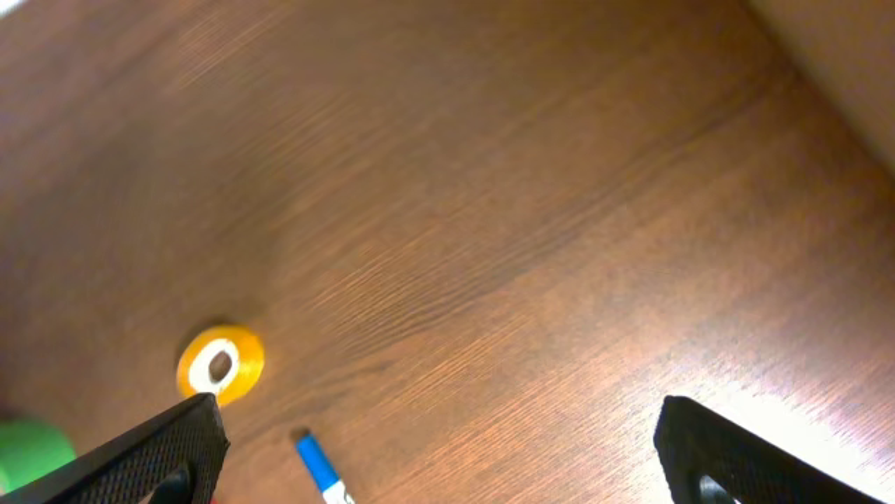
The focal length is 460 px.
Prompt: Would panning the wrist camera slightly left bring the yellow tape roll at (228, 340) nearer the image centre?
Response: yes

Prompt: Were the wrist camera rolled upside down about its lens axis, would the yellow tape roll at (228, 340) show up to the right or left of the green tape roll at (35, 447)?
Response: left

